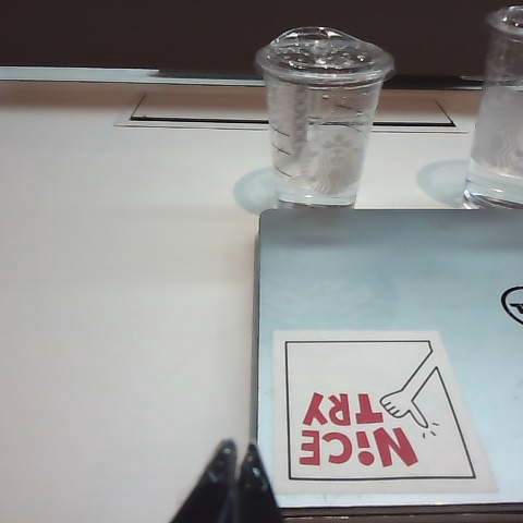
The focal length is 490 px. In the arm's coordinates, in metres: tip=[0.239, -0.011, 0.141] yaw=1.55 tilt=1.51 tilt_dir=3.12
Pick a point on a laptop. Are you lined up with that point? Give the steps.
Laptop: at (520, 293)
Spot straight below the gripper: below the image
Error right in the image ≈ 0.149 m
Error up in the image ≈ 0.188 m
Image right, in the arm's axes = (cos(yaw), sin(yaw)) = (cos(1.55), sin(1.55)) = (0.021, 1.000)
Image up, in the arm's axes = (-sin(yaw), cos(yaw)) = (-1.000, 0.021)
Move = error right × image right + error up × image up = 0.149 × (0.021, 1.000) + 0.188 × (-1.000, 0.021) = (-0.185, 0.153) m
Target = tip + move = (0.239, -0.011) + (-0.185, 0.153) = (0.054, 0.142) m
Distance to move = √((-0.185)² + 0.153²) = 0.240 m
Lined up (within 0.02 m)? 0.240 ≥ 0.02, so no
